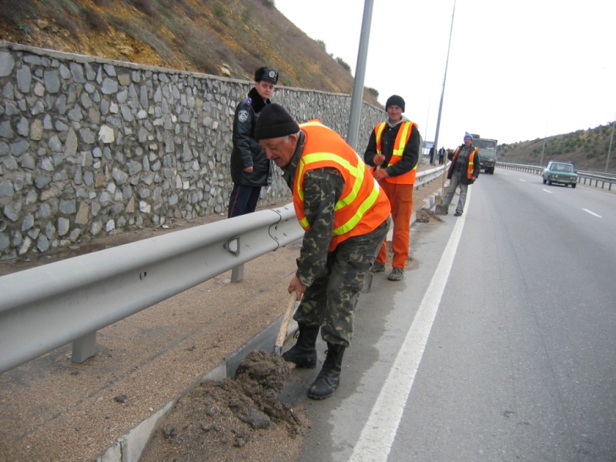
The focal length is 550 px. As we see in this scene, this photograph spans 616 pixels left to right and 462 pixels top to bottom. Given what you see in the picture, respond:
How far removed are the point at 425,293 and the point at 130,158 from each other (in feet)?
14.6

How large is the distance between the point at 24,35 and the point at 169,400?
6733mm

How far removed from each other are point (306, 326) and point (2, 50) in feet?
14.3

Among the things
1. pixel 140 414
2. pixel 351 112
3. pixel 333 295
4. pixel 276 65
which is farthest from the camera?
pixel 276 65

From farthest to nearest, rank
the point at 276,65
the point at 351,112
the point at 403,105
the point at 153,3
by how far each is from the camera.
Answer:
the point at 276,65 > the point at 153,3 > the point at 351,112 > the point at 403,105

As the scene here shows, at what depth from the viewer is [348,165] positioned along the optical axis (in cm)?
322

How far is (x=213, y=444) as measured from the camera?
282 centimetres

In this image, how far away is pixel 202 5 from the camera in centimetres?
1753

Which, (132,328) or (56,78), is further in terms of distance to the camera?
(56,78)

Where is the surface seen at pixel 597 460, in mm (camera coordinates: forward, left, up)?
(3037, -1601, -1265)

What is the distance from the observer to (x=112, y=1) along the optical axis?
11.4 meters

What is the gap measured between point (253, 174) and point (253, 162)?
0.13 metres

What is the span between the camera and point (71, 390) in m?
2.97

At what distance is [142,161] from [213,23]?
10.6 meters

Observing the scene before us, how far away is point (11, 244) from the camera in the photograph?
5820 millimetres

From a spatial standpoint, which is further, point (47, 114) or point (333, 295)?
point (47, 114)

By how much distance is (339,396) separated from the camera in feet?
11.8

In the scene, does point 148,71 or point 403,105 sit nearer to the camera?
point 403,105

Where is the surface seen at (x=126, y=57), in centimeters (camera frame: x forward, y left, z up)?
(971, 320, 307)

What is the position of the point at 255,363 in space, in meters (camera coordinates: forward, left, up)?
(3.33, 0.32, -0.80)

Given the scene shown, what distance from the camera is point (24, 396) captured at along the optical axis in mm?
2877

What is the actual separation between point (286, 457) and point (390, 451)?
1.87ft

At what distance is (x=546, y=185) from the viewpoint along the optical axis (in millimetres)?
32125
